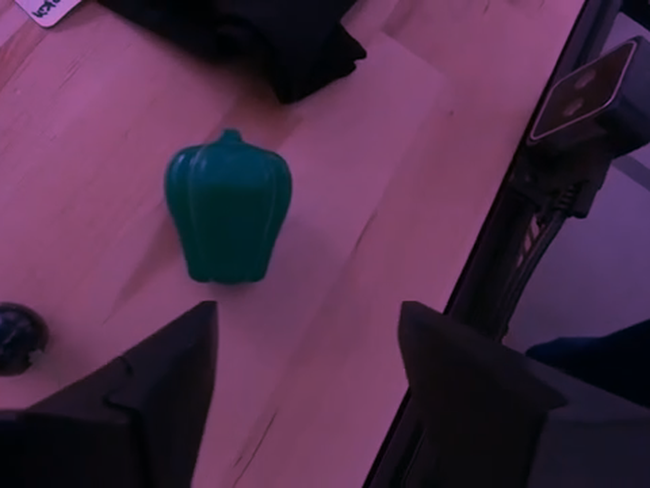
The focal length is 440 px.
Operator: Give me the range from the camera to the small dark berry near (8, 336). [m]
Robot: 0.147 meters
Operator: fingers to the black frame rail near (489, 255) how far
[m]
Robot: 0.143 meters
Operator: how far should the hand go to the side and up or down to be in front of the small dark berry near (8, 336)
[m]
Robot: left: 0.101 meters, down: 0.023 meters
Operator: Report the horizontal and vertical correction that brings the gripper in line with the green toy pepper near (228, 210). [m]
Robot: left: 0.027 meters, up: 0.016 meters
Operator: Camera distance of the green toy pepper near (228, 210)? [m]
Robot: 0.151 meters
